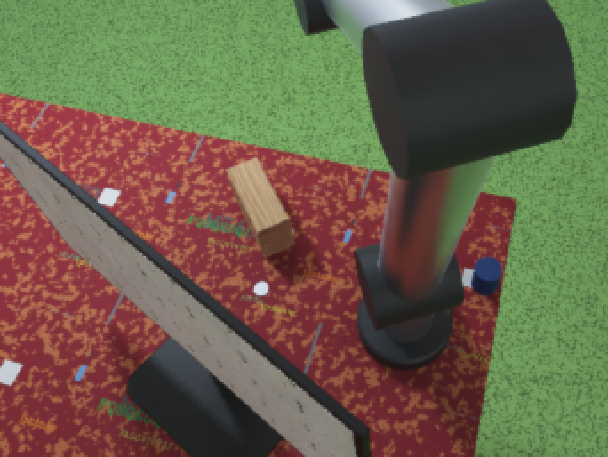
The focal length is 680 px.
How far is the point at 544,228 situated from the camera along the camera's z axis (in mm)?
2034

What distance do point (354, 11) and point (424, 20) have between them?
0.507ft

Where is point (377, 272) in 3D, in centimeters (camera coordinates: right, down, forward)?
(8.8, 5.2, 80.4)

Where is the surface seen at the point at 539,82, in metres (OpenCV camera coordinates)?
(0.143, -0.088, 0.395)

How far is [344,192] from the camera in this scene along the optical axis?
3.641 feet

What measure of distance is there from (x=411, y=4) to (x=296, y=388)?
0.297 meters

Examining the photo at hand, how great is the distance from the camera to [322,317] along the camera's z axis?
3.290ft

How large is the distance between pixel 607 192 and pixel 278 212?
1.465 m

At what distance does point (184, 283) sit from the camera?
0.552 meters

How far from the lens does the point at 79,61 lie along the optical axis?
8.483 ft

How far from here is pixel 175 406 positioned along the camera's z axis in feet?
3.118

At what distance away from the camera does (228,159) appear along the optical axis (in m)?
1.168

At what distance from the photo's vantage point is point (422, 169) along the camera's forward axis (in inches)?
16.78

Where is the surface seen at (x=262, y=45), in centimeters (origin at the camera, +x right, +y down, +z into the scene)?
(-15.8, -69.1, 254.9)

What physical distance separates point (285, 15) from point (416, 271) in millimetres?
2126

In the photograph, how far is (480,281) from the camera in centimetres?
96.1

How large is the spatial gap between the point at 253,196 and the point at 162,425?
337 mm
